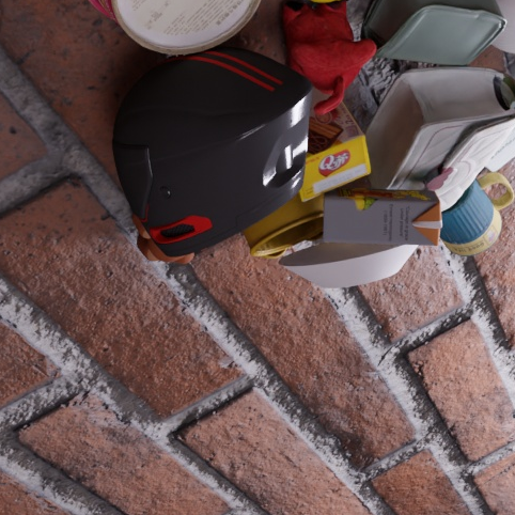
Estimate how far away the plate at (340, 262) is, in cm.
112.0
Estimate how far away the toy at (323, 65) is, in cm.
98.7
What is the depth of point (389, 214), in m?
1.03
